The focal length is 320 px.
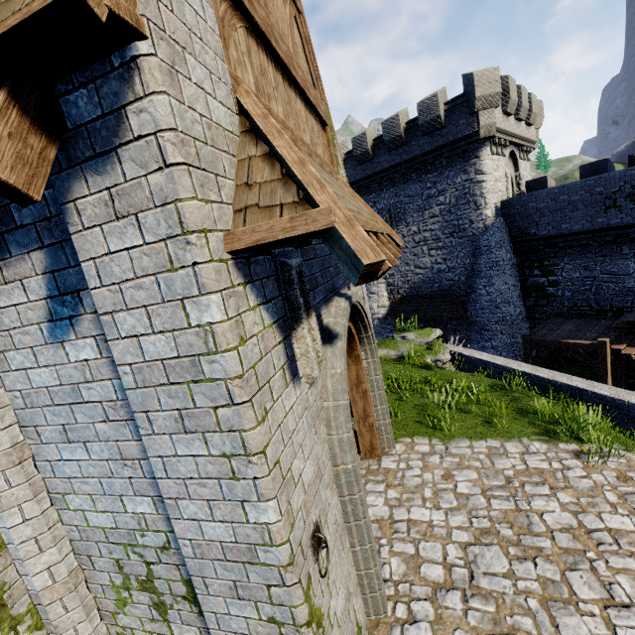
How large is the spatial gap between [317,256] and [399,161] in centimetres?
1988

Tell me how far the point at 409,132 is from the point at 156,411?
22.8m

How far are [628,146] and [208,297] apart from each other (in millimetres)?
101683

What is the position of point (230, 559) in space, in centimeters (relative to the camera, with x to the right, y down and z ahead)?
(-67, 186, 245)

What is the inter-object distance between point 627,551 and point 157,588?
5.83 metres

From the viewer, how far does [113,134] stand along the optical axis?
1842mm

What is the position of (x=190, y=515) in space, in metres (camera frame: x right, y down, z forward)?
(-0.97, 1.52, 2.45)

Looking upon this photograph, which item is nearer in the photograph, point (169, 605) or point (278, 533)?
point (278, 533)

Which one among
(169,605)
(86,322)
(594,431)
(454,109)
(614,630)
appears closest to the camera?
(86,322)

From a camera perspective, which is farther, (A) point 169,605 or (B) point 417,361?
(B) point 417,361

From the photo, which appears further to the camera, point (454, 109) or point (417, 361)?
point (454, 109)

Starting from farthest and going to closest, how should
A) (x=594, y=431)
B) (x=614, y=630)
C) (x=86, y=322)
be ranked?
(x=594, y=431) > (x=614, y=630) > (x=86, y=322)

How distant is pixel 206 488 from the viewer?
233 cm

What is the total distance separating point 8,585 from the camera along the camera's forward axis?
3.12m

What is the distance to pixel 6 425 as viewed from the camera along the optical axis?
2980mm

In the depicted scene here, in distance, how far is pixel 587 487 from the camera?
17.3ft

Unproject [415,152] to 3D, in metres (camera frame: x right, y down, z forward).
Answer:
(6.21, -10.50, 20.17)

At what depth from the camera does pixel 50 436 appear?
299cm

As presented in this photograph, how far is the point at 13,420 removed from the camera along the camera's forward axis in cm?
304

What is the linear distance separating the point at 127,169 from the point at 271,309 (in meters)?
1.33

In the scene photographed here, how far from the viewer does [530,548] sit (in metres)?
4.53

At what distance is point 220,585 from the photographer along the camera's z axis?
255 cm

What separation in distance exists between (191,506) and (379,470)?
5.15 metres
